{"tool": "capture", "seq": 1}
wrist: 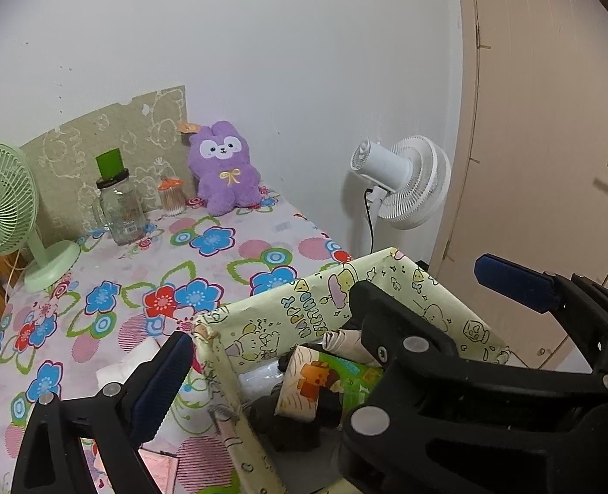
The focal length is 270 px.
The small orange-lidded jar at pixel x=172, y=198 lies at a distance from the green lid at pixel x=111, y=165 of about 164 millimeters.
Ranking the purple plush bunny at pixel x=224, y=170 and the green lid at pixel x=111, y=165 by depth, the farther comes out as the purple plush bunny.
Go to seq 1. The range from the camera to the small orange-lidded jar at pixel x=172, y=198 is 520 millimeters.
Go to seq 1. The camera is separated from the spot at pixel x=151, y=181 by 547 millimeters.
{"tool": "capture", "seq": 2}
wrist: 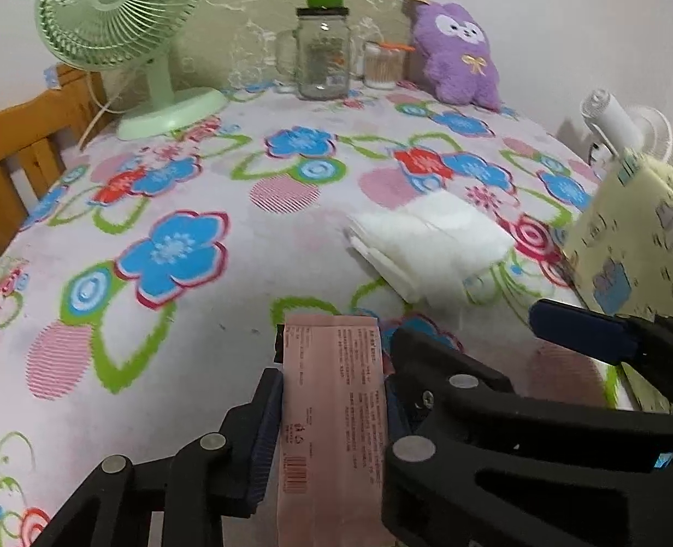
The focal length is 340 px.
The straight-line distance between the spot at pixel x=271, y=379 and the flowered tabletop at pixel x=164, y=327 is 90 millimeters.
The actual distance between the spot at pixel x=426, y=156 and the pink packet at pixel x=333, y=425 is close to 274 millimeters.
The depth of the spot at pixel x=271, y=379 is 108 millimeters.
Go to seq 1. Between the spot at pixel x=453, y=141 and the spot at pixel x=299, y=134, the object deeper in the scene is the spot at pixel x=453, y=141.
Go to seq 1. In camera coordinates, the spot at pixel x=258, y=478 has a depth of 93 millimeters.
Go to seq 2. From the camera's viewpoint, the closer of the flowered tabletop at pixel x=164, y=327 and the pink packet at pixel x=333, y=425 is the pink packet.
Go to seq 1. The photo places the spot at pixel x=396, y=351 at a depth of 67 millimeters.
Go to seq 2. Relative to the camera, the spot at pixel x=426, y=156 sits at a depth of 305 millimeters.
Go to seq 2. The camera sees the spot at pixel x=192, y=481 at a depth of 59 millimeters.
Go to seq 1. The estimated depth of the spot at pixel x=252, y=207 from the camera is 546 millimeters.
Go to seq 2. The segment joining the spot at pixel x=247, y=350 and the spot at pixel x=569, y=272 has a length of 209 millimeters.
